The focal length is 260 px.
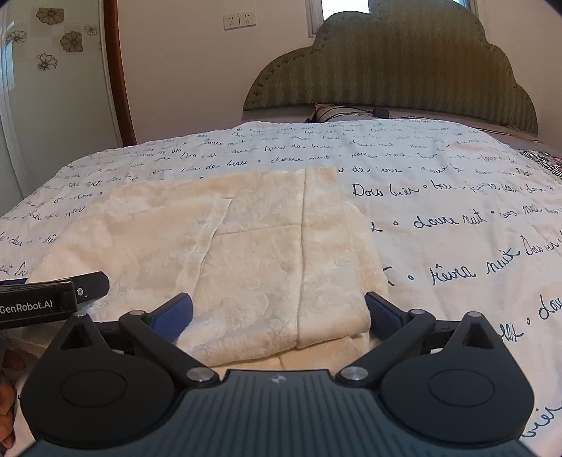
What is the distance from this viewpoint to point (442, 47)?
0.967m

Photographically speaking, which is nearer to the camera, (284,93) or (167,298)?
(167,298)

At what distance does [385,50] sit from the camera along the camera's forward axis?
104.1 centimetres

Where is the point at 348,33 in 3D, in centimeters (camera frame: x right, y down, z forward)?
(35.7, -103.7, 101.3)

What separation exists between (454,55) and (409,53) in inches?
12.37

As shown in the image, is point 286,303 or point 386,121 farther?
point 386,121

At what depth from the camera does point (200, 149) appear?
0.474 metres

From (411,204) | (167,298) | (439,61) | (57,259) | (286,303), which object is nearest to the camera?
(286,303)

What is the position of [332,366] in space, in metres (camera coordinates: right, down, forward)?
(0.022, 0.053, 0.096)

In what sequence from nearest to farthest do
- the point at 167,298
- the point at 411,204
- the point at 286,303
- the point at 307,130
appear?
the point at 286,303
the point at 167,298
the point at 411,204
the point at 307,130

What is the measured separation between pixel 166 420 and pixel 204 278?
0.383ft

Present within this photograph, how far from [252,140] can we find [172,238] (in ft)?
1.225

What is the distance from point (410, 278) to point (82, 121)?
1.496 meters

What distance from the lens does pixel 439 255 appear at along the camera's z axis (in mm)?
179

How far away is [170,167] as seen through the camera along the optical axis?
415mm

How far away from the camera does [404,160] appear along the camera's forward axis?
35.0 centimetres

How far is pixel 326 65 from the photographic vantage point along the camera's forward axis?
112.6cm

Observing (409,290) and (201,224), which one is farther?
(201,224)

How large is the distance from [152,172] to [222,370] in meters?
0.393

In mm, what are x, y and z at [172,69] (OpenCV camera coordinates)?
(-600, -945, 1176)

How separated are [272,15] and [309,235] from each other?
56.63 inches

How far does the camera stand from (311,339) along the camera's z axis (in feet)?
0.333

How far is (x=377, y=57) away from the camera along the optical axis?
1.071 metres
